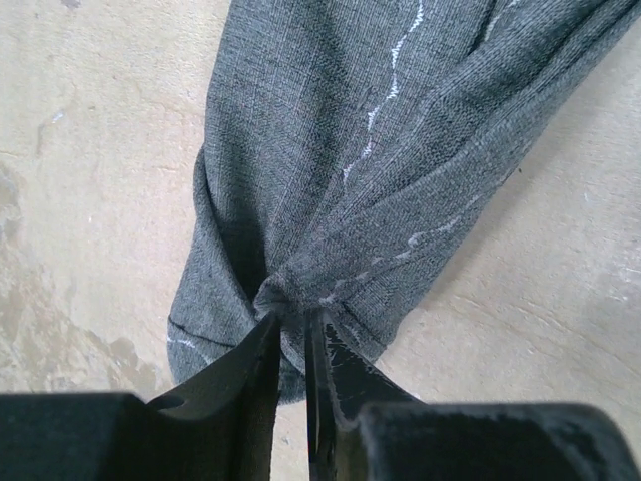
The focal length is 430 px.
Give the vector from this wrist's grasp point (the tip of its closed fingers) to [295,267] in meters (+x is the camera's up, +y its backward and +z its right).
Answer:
(0.016, -0.014, -0.002)

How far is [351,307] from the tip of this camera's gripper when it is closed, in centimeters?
2.8

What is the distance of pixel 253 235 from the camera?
18.6cm

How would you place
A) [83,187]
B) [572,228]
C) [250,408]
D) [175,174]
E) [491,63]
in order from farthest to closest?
[83,187] → [175,174] → [572,228] → [491,63] → [250,408]

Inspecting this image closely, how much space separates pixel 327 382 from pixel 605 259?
0.122m

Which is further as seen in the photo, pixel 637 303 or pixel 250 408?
pixel 637 303

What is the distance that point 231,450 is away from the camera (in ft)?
0.227

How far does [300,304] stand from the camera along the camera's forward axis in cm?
16.7

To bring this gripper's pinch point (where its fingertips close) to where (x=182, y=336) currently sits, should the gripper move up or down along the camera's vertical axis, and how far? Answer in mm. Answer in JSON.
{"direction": "down", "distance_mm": 21}

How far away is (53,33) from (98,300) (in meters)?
0.135

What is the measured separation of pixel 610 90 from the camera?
5.47 inches

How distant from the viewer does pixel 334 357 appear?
10.0 cm

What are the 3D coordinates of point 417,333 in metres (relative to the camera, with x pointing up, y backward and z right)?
(-0.039, -0.181, 0.041)

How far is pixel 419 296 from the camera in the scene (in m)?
0.172

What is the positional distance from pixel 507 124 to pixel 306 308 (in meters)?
0.095

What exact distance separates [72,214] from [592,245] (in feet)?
0.792

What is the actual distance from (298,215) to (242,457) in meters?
0.109

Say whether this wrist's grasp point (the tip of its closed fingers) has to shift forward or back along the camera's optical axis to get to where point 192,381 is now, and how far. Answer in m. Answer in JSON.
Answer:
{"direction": "back", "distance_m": 0.061}

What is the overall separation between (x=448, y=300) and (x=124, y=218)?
6.32 inches

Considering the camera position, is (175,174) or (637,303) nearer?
(637,303)

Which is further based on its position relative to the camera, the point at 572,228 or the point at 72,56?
the point at 72,56

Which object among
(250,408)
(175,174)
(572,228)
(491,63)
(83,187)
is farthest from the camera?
(83,187)

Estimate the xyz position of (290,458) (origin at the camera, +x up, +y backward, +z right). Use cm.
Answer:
(-11.3, -22.2, -1.5)

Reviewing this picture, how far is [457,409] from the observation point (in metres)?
0.034

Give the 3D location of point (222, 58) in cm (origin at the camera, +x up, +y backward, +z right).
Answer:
(7.2, -17.0, -3.9)

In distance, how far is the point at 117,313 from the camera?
235 millimetres

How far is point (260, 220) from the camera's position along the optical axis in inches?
7.23
